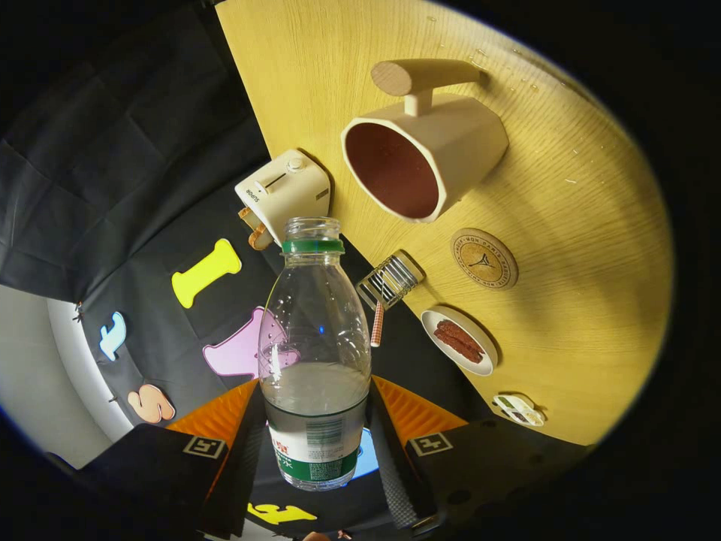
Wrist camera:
Prompt: Along the viewing direction, how far away is the surface at (224, 324)?
Response: The depth is 69.5 centimetres.

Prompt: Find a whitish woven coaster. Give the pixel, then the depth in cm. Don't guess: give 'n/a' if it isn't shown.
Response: n/a

Prompt: Estimate depth: the round cork coaster. Don't guess: give 'n/a' if it isn't shown.
Response: Looks like 27.5 centimetres.

Prompt: Where in the image can you see a cream toaster? Don't guess: give 'n/a' if it isn't shown.
Response: (283, 194)

